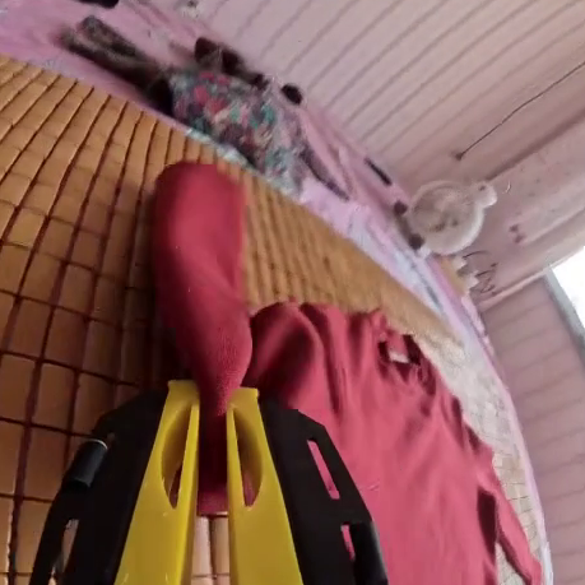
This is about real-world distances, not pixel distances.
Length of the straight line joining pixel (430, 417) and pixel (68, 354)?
523 mm
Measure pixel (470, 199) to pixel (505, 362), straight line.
1132 mm
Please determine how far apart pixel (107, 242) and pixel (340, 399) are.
273 mm
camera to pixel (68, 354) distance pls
195 mm
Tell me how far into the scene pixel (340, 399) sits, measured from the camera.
367 mm
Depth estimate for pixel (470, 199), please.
1119 mm
